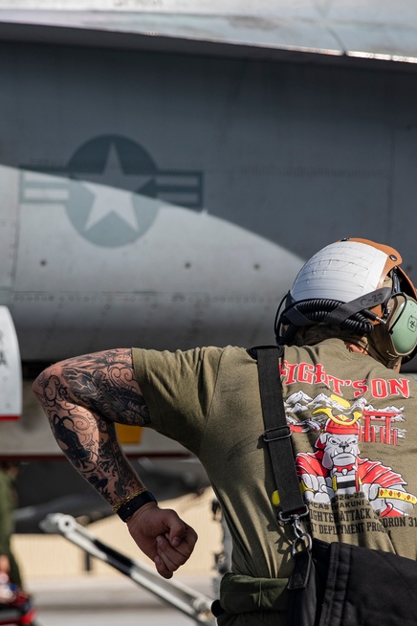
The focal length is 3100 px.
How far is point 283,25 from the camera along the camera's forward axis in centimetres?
1342

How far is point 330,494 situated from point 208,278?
20.8ft

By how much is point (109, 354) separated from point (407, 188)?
640 centimetres

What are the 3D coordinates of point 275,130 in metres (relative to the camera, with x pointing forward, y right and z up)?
(13.71, 0.30, 0.81)

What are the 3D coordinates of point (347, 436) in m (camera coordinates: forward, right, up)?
(7.37, 0.33, -0.29)

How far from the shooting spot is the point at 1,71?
1305 centimetres

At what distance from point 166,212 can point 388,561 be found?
656 cm

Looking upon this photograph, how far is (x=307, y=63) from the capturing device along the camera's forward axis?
13.5 meters

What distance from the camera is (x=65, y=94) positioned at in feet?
43.3

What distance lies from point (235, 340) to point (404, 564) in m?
7.23

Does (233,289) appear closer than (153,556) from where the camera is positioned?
No

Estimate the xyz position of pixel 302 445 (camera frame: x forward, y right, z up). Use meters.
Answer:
(7.39, 0.22, -0.32)

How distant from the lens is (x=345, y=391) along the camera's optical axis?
753 cm

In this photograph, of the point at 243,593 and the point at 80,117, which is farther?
the point at 80,117

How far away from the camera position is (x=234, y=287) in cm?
1374

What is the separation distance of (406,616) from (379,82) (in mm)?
7358

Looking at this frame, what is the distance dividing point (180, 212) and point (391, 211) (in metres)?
1.11

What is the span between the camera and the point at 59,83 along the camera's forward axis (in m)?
13.2

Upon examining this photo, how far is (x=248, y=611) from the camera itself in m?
7.35

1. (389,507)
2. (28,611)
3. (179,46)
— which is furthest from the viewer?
(28,611)

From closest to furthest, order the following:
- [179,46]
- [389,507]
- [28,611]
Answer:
1. [389,507]
2. [179,46]
3. [28,611]

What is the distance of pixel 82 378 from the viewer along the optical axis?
7.76 meters

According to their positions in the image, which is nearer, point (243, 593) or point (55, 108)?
point (243, 593)
